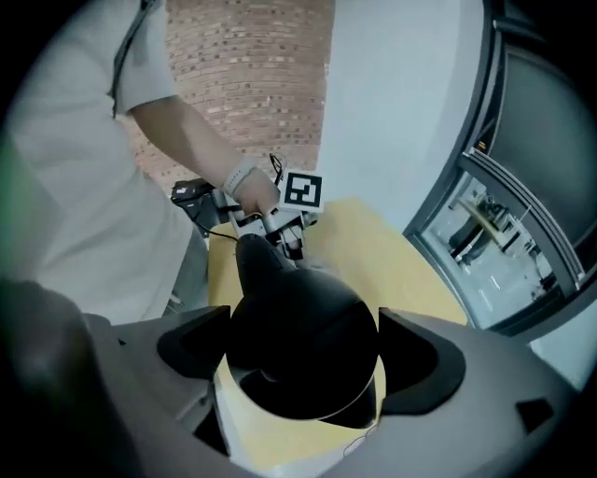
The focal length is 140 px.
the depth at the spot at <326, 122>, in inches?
approximately 44.1 in

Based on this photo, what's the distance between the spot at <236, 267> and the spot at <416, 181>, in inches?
approximately 34.0 in

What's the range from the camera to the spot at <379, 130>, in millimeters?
approximately 642 mm

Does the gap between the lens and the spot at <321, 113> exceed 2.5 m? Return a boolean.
false

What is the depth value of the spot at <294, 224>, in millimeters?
approximately 214 mm

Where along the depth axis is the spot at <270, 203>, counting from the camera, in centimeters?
approximately 21.1 cm

